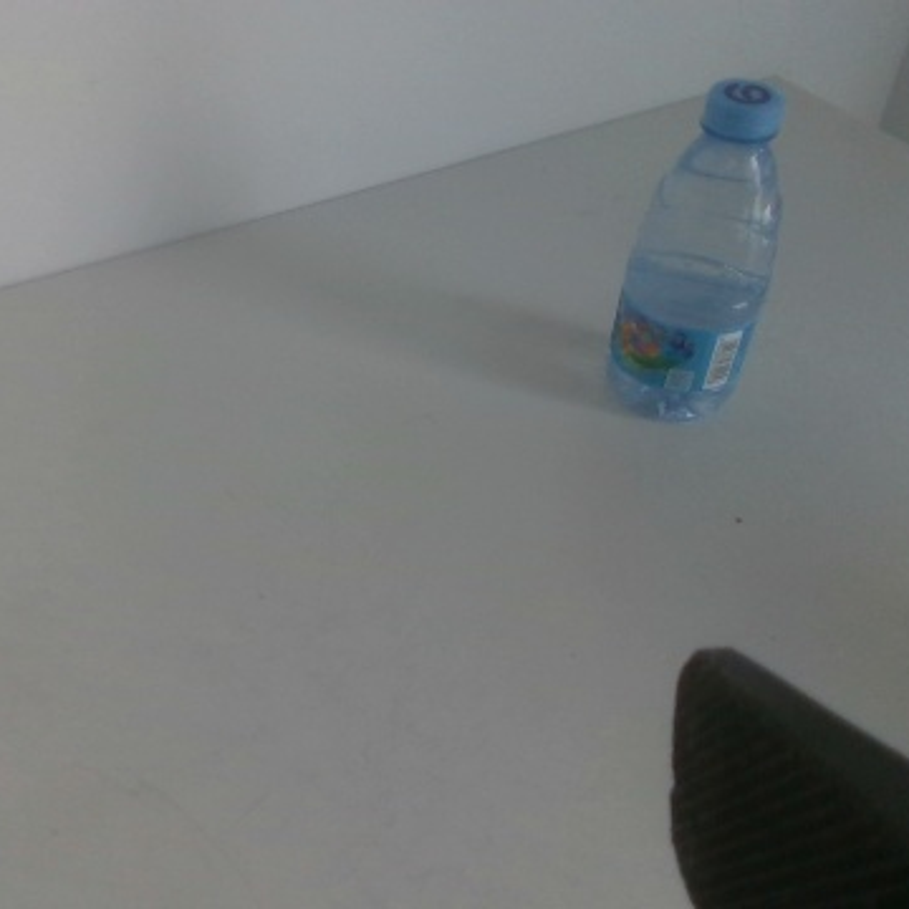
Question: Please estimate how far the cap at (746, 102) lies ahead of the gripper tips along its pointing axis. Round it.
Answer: 39 centimeters.

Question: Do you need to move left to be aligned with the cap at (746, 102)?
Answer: No.

